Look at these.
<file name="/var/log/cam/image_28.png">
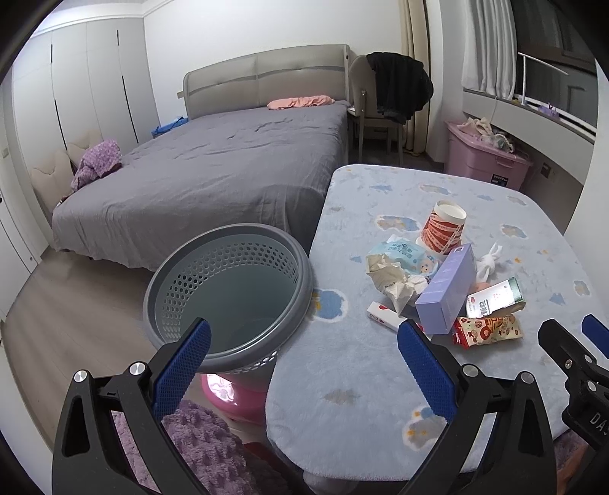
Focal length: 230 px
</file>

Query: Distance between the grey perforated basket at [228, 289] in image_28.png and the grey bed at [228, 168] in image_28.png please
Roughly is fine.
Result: 349 mm
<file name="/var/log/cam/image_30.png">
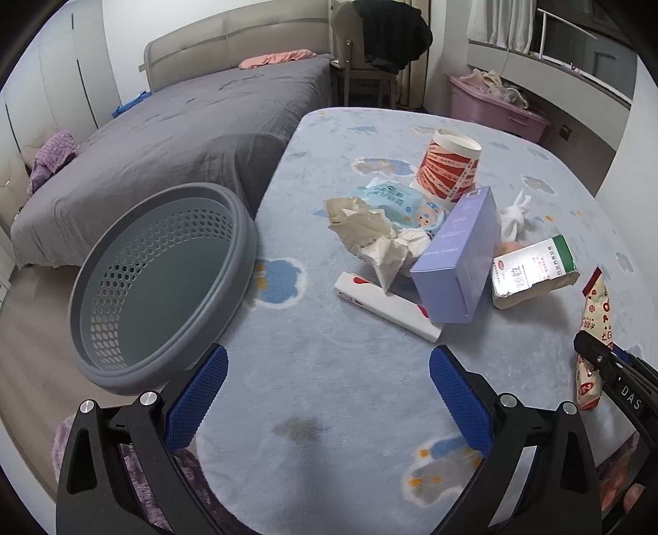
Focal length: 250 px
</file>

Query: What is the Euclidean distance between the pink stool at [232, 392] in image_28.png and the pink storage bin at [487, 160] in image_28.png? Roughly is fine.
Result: 1528 mm
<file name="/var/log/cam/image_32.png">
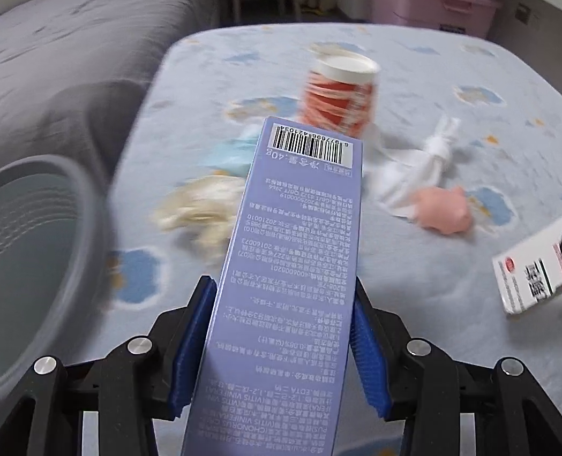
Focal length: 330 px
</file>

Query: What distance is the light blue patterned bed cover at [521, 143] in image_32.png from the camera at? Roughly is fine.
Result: 308 mm
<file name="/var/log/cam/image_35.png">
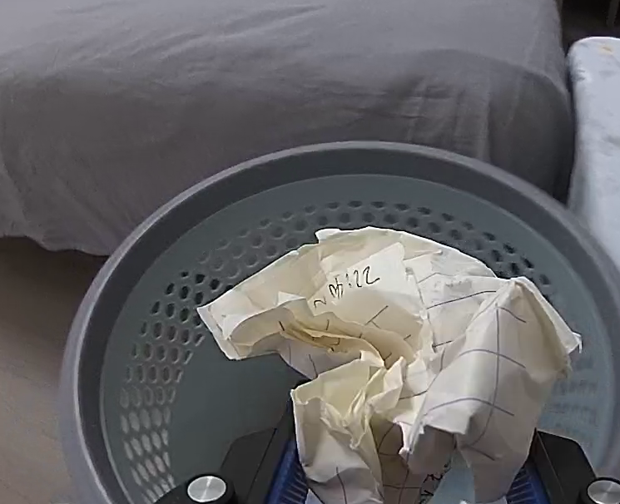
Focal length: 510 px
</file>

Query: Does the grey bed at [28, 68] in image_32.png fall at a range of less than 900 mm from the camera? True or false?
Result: true
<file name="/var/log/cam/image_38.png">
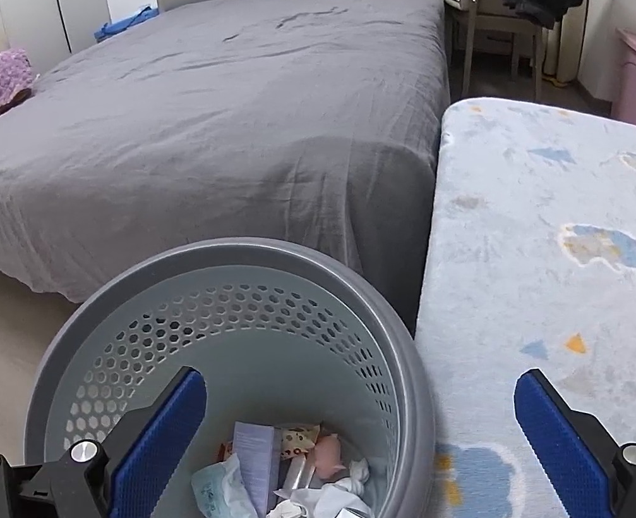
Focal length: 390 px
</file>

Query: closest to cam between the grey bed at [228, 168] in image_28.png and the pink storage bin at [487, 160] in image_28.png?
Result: the grey bed
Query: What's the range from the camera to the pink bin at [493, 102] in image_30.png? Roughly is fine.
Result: 788 mm
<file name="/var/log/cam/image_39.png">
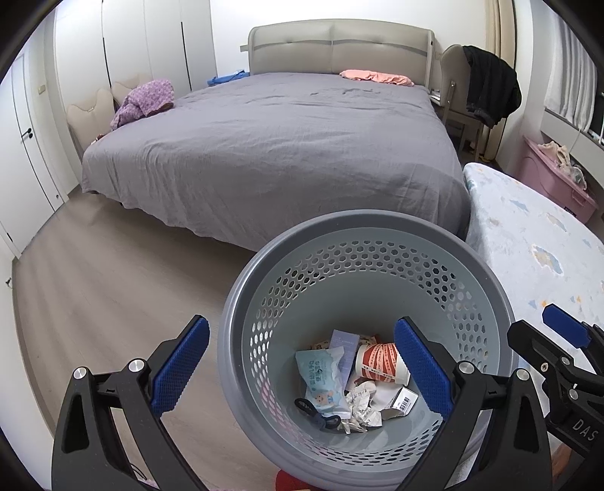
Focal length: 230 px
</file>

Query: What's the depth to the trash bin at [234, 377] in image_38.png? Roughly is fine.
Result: 351 mm
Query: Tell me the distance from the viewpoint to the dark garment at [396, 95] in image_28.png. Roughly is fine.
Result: 1099 mm
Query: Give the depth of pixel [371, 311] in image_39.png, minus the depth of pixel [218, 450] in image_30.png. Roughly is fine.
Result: 208 mm
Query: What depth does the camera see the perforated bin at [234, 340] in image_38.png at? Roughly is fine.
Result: 331 mm
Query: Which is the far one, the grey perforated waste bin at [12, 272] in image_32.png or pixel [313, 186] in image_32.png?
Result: the grey perforated waste bin at [12, 272] in image_32.png
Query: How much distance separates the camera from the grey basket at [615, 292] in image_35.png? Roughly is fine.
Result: 199 mm
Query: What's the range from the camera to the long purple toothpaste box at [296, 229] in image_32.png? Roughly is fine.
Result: 110 mm
